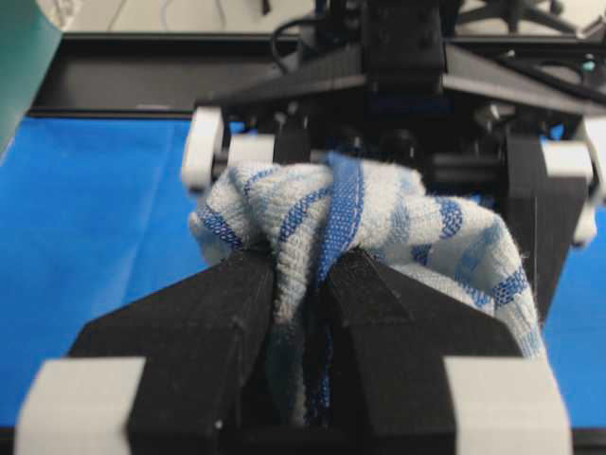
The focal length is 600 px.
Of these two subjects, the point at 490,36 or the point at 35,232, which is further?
the point at 490,36

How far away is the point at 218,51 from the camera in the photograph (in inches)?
31.97

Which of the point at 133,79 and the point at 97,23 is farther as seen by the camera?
the point at 97,23

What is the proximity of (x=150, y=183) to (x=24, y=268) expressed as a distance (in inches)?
5.78

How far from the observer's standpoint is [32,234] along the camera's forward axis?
0.567 m

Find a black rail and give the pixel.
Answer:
(115,85)

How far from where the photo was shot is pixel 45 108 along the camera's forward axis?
71.5 cm

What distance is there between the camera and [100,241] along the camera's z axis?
1.830ft

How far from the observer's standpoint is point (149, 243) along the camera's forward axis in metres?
0.554

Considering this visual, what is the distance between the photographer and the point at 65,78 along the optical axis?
2.548ft

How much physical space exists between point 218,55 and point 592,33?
484 millimetres

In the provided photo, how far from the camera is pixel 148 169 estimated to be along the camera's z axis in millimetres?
631

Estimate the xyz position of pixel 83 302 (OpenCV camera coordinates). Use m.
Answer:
(-0.175, 0.067, 0.506)

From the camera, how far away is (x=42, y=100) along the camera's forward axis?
0.737 meters

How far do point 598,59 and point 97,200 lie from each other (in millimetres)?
627

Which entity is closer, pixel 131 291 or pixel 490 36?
pixel 131 291

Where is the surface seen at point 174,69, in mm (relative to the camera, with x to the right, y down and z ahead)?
(-153, -200, 784)

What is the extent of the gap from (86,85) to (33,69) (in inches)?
2.58
